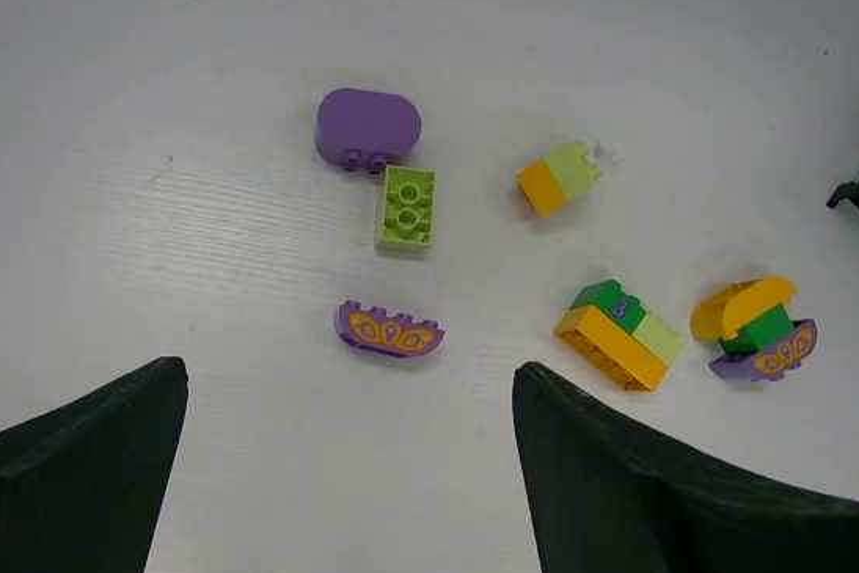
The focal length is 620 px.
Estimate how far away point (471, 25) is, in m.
0.420
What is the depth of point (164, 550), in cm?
34.4
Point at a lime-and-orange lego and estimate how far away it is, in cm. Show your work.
Location: (584, 328)
Edges: (567, 314), (656, 386)
Apparent span = sqrt((656 - 567)^2 + (386 - 314)^2) = 114 px
True span ≈ 6.8 cm
Depth = focal length * true span / apparent span = 620 * 6.8 / 114 = 37.0 cm
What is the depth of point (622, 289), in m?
0.411
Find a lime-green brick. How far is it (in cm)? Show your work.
Location: (570, 167)
Edges: (562, 148), (588, 190)
Apparent span = sqrt((588 - 562)^2 + (190 - 148)^2) = 49 px
True span ≈ 3.0 cm
Depth = focal length * true span / apparent span = 620 * 3.0 / 49 = 38.0 cm
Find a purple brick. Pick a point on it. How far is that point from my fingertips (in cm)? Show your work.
Where the fingertips would meet: pixel (344, 374), depth ≈ 14.9 cm
Purple brick: pixel (368, 129), depth ≈ 36.4 cm
Forward = object depth - fingertip depth = 36.4 - 14.9 = 21.5 cm
Right of the fingertips ≈ 0.6 cm
Down from the fingertips ≈ -12.1 cm
Distance = sqrt(forward^2 + right^2 + down^2) = sqrt(21.5^2 + 0.6^2 + (-12.1)^2) = 24.7 cm
